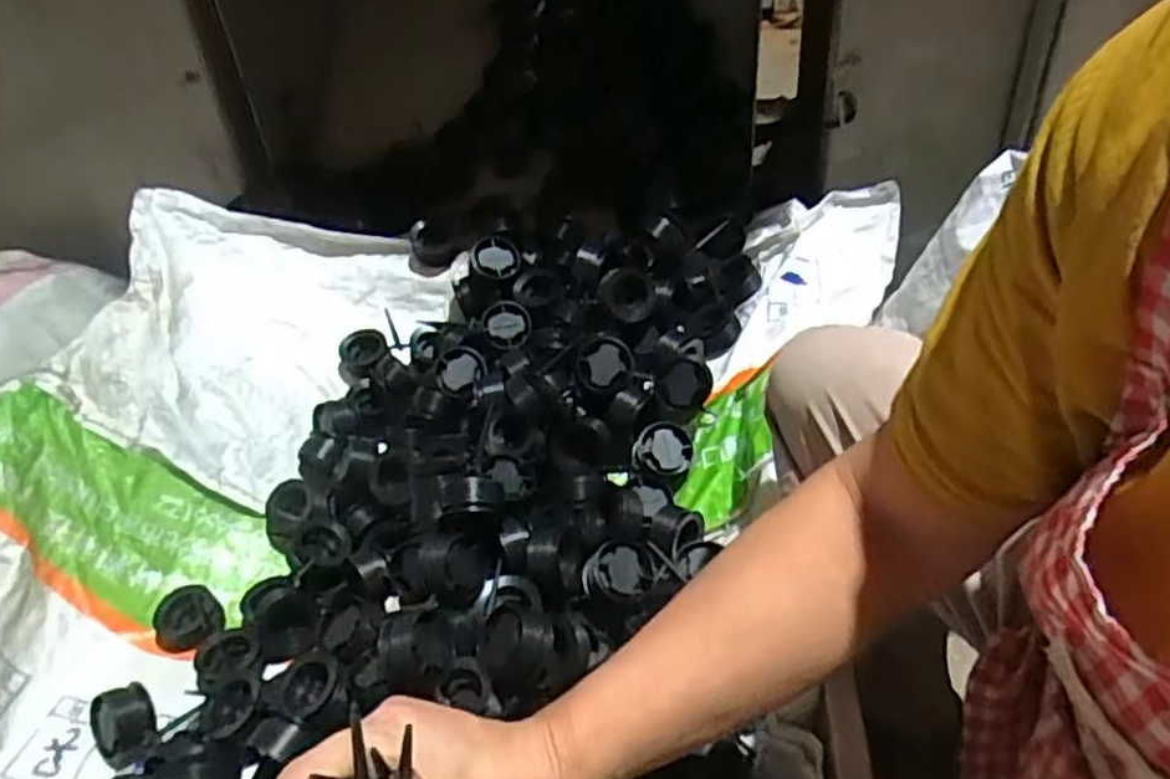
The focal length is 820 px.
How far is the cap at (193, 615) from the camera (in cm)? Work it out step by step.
Endpoints: (152, 619), (226, 619)
Actual size ≈ 7.2 cm
Size in pixels = 226 − 152 = 74 px
Depth = focal length × actual size ÷ size in pixels = 820 × 7.2 ÷ 74 = 79.8 cm
